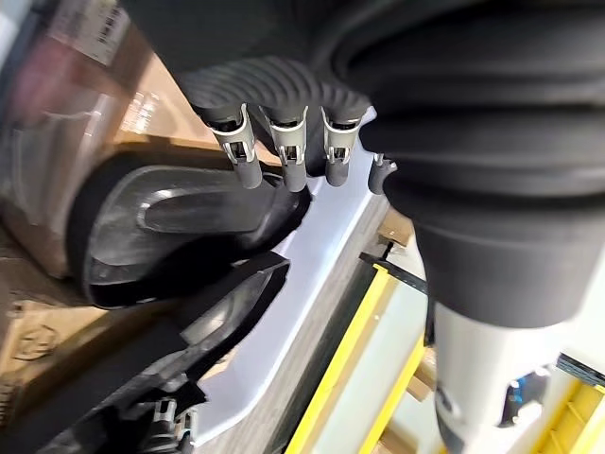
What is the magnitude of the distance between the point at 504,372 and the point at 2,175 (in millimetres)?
363

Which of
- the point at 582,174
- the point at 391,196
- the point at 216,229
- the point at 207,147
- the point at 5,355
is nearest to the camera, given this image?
the point at 582,174

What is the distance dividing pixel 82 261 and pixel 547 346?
0.260 metres

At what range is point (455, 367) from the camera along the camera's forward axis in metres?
0.068

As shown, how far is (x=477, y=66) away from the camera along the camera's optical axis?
42mm

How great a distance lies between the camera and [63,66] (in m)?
0.241

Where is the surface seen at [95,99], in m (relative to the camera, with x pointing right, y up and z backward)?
(-0.165, 0.112, -0.230)

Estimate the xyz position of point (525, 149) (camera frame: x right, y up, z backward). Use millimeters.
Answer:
(32, 14, -43)

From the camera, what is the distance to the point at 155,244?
0.285 meters

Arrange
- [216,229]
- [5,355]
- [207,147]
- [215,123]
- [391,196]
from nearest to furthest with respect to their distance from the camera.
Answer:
[391,196] → [215,123] → [5,355] → [207,147] → [216,229]

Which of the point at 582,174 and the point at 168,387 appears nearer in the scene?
the point at 582,174

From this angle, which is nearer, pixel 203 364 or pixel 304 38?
pixel 304 38

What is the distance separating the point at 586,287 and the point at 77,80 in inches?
12.87

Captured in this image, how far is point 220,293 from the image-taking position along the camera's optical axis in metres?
0.321

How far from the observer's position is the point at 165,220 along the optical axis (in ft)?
0.929

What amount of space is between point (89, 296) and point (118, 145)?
0.119 meters

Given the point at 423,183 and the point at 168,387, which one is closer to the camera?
the point at 423,183

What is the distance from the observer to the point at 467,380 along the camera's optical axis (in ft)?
0.217

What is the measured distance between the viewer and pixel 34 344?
8.79 inches

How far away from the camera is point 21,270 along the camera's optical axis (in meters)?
0.235

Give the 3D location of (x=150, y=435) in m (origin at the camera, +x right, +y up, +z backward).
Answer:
(-0.146, -0.177, -0.275)

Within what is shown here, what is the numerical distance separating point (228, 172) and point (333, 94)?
0.237 metres

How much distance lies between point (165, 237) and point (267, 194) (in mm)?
132
